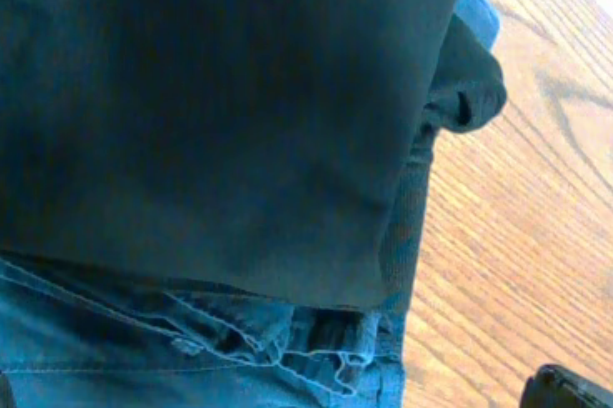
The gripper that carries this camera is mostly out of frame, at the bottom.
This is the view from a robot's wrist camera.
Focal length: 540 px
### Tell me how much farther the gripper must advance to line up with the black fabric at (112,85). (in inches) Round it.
~3 in.

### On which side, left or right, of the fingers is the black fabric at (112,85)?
Left.

